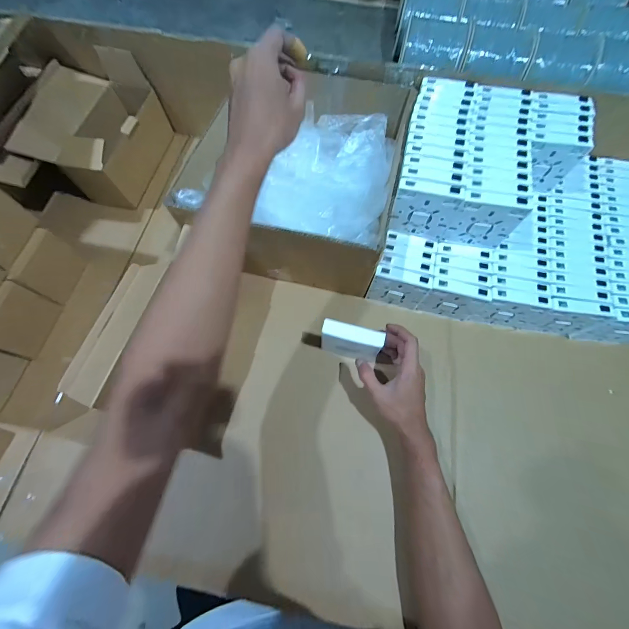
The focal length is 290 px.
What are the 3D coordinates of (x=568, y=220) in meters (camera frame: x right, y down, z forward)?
(0.412, -0.153, 0.468)

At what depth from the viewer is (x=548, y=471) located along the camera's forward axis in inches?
17.82

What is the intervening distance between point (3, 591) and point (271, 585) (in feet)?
0.99

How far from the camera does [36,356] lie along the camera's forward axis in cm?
45.8

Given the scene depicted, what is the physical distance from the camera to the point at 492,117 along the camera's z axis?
0.43 meters

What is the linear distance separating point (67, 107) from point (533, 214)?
2.804 ft

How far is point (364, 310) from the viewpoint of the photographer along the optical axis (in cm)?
49.2

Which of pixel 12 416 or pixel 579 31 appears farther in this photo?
pixel 579 31

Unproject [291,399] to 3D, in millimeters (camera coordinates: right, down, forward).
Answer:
(-37, 132, 448)

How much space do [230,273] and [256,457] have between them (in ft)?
0.93

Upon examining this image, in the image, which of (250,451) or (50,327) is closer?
(250,451)

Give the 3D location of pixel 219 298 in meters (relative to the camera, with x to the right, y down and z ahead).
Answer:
(-0.089, -0.015, 0.271)

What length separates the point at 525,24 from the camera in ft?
5.45

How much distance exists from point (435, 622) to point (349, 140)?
69.0 cm

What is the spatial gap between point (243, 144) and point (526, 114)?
17.26 inches

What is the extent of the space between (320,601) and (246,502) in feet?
0.47

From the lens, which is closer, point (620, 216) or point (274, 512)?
point (274, 512)

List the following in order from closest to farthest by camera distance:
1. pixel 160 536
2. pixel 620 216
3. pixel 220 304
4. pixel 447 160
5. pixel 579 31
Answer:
pixel 220 304, pixel 160 536, pixel 447 160, pixel 620 216, pixel 579 31

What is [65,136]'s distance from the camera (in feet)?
1.68

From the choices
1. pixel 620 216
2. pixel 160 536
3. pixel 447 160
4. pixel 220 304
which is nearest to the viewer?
pixel 220 304

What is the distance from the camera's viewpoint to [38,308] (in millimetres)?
453

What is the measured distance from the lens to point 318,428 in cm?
43.4

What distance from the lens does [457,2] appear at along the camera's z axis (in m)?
1.72
